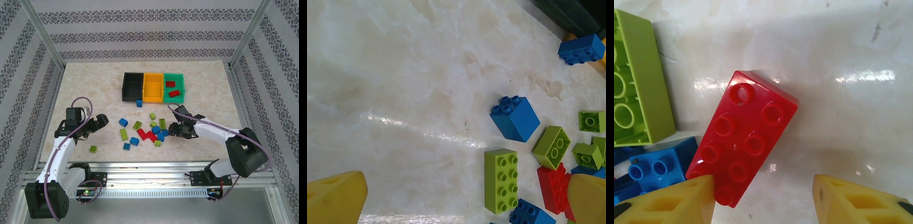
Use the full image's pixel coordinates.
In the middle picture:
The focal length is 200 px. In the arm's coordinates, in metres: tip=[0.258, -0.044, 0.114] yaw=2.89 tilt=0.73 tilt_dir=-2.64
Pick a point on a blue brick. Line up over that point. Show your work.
Blue brick: at (515, 118)
Spot straight below the gripper: (403, 149)
Error right in the picture ≈ 0.104 m
Error up in the picture ≈ 0.029 m
Picture right, in the arm's axes = (cos(yaw), sin(yaw)) = (cos(2.89), sin(2.89)) = (-0.969, 0.249)
Picture up, in the arm's axes = (-sin(yaw), cos(yaw)) = (-0.249, -0.969)
Move = error right × picture right + error up × picture up = 0.104 × (-0.969, 0.249) + 0.029 × (-0.249, -0.969) = (-0.108, -0.002) m
Target = tip + move = (0.258, -0.044) + (-0.108, -0.002) = (0.150, -0.046) m
Length of the move = √((-0.108)² + (-0.002)²) = 0.108 m
Lined up before moving (within 0.02 m)? 0.108 ≥ 0.02, so no
